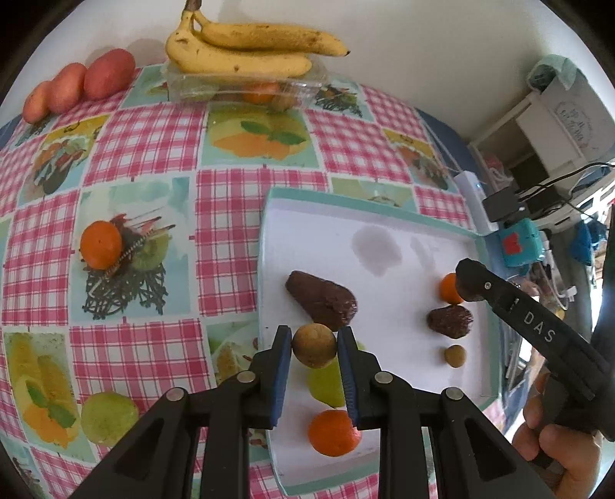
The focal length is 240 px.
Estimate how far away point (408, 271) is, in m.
0.227
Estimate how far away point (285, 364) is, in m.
0.090
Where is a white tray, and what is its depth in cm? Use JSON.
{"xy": [384, 215], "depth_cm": 21.4}
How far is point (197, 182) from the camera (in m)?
0.173
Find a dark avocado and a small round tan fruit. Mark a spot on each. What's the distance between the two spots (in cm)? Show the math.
Dark avocado: at (321, 300), depth ≈ 15.8 cm
Small round tan fruit: at (313, 344), depth ≈ 11.2 cm
Difference across the image ≈ 1.7 cm
Depth difference = 15.8 − 11.2 = 4.6 cm
Distance = √(difference across the image² + depth difference²) = √(1.7² + 4.6²) = 4.9 cm
